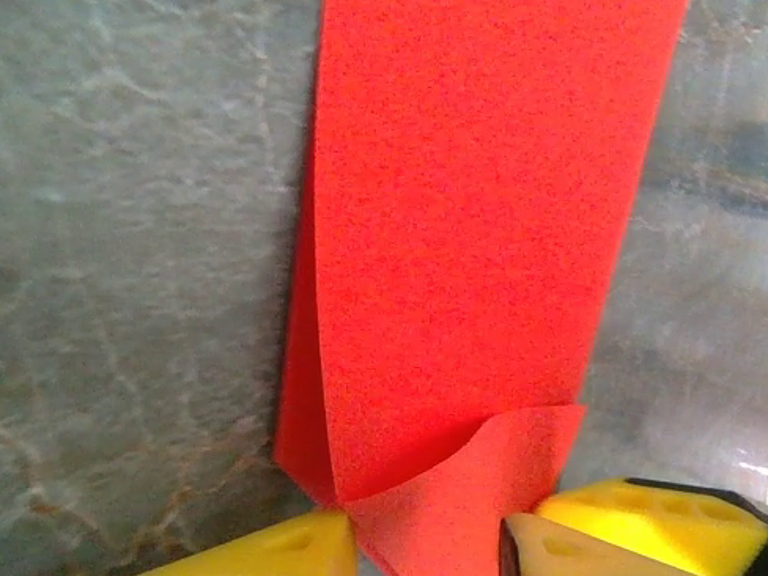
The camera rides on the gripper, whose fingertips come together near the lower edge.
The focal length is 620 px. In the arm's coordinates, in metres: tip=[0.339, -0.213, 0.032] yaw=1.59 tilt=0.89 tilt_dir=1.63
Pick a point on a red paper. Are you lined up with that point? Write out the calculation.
Red paper: pixel (493, 70)
Going straight down, the gripper lands at: (356, 503)
Error right in the image ≈ 0.039 m
Error up in the image ≈ 0.065 m
Image right, in the arm's axes = (cos(yaw), sin(yaw)) = (cos(1.59), sin(1.59)) = (-0.019, 1.000)
Image up, in the arm's axes = (-sin(yaw), cos(yaw)) = (-1.000, -0.019)
Move = error right · image right + error up · image up = 0.039 · (-0.019, 1.000) + 0.065 · (-1.000, -0.019) = (-0.066, 0.038) m
Target = tip + move = (0.339, -0.213) + (-0.066, 0.038) = (0.273, -0.175) m
Length of the move = √((-0.066)² + 0.038²) = 0.076 m
Lined up (within 0.02 m)? 0.076 ≥ 0.02, so no
